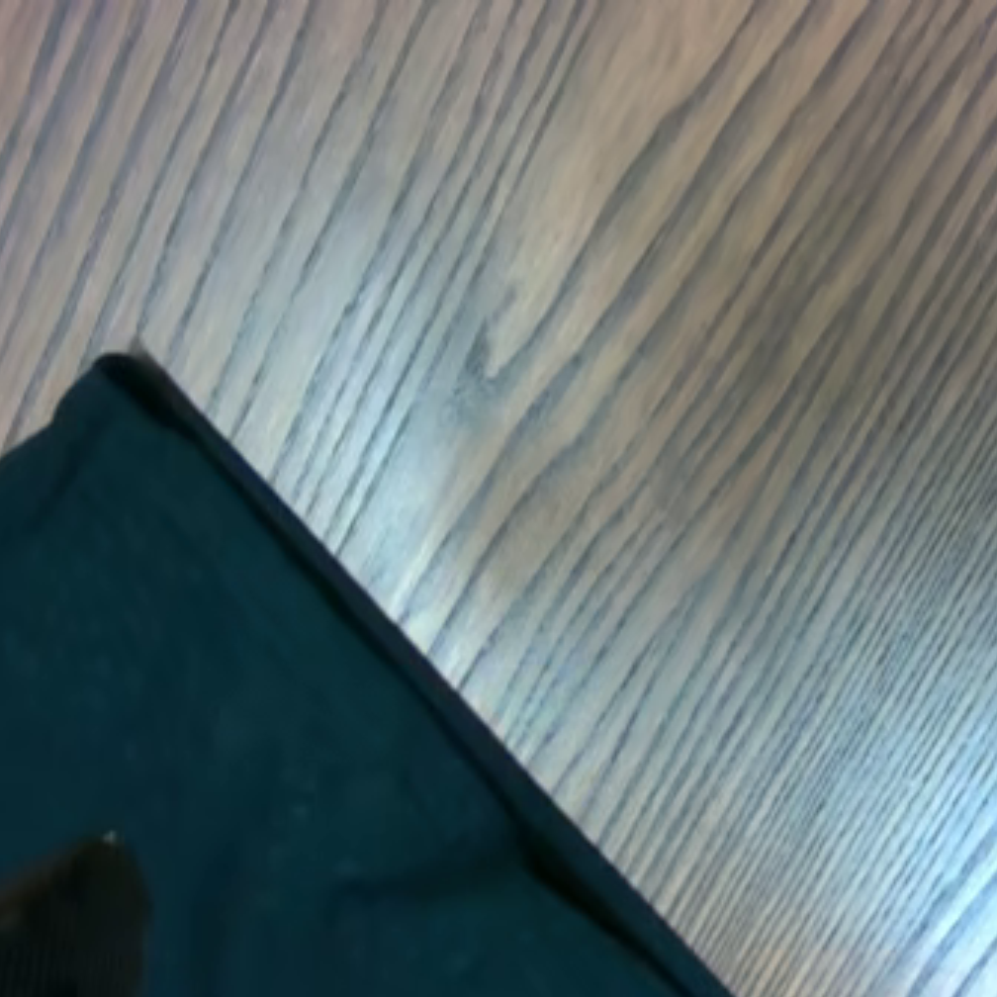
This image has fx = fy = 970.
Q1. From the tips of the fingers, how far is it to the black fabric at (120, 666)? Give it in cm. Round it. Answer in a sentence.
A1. The straight-line distance between the gripper tips and the black fabric at (120, 666) is 18 centimetres.

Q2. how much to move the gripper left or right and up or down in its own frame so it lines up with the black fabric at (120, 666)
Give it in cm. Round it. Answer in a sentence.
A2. The gripper should go 11 centimetres to the left and 6 centimetres down.

